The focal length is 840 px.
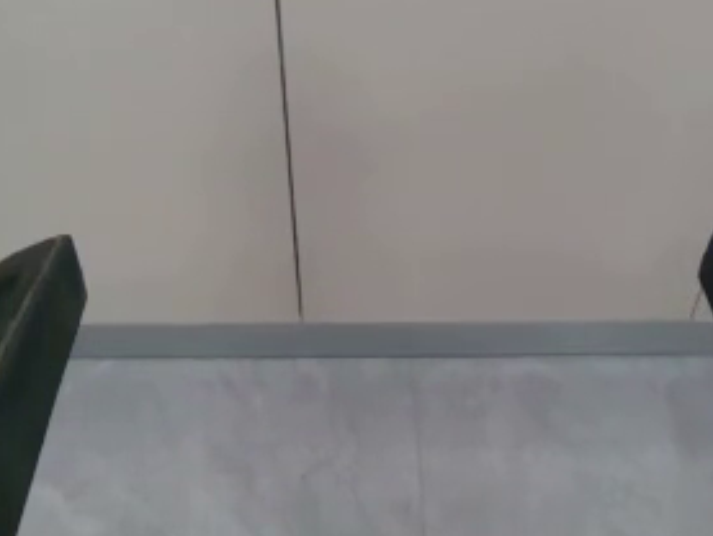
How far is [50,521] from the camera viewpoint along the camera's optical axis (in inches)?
34.83

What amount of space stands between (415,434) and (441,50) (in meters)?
0.460

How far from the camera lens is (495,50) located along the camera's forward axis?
710 millimetres

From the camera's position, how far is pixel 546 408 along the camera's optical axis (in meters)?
0.995

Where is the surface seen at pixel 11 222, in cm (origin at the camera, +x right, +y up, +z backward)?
(-34.4, 4.5, -82.4)

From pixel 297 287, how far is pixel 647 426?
1.427 ft

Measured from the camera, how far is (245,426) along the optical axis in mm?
989

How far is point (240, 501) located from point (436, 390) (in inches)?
10.74

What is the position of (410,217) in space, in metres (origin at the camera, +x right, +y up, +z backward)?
(0.052, 0.050, -0.839)

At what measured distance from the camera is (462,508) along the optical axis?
0.893 m

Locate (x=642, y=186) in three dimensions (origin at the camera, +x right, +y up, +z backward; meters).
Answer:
(0.272, 0.078, -0.814)

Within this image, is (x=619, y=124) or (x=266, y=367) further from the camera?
(x=266, y=367)

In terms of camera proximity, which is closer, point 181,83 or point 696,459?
point 181,83

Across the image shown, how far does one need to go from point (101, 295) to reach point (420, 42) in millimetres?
439

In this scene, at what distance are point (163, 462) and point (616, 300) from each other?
0.539 meters

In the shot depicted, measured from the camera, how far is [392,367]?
1.056m

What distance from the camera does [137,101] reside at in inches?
29.03

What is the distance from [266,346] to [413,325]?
18.7 centimetres

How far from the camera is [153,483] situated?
36.48 inches

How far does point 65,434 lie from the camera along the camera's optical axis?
97.4 cm
